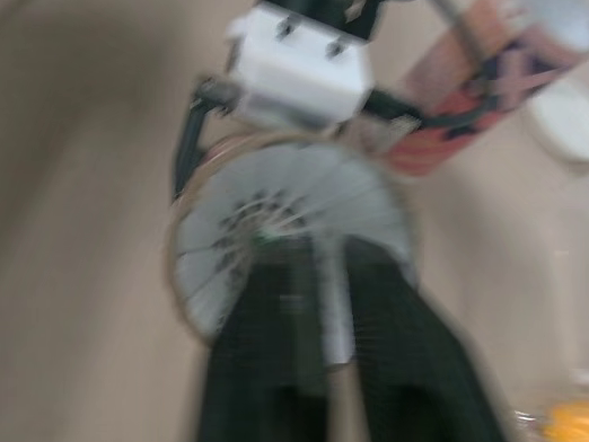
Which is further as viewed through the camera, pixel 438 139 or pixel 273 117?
pixel 438 139

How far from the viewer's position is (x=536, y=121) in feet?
1.52

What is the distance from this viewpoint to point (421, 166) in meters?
0.32

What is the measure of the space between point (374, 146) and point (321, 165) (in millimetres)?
214

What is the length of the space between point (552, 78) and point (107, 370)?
0.28 m

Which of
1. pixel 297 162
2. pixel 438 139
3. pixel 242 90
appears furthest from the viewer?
pixel 438 139

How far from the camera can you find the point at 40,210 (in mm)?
225

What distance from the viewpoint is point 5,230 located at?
0.702ft

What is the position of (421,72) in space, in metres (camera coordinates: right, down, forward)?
(0.086, -0.101, 0.298)

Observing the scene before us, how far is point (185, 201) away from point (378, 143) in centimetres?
23.6

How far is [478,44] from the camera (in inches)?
9.85

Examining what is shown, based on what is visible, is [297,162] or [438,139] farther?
[438,139]

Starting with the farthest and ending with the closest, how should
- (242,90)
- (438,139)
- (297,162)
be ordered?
(438,139), (242,90), (297,162)

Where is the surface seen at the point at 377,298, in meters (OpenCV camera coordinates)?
(0.013, 0.012, 0.071)

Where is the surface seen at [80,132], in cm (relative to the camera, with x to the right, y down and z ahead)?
(-12.4, -5.1, 25.0)

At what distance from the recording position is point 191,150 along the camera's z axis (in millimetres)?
187

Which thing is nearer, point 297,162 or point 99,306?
point 297,162

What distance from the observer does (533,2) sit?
23.0 centimetres

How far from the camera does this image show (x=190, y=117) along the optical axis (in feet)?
0.61

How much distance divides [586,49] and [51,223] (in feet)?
0.98

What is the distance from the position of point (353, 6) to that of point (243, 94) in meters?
0.07

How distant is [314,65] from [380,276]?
11.8 centimetres

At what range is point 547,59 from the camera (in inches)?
9.32
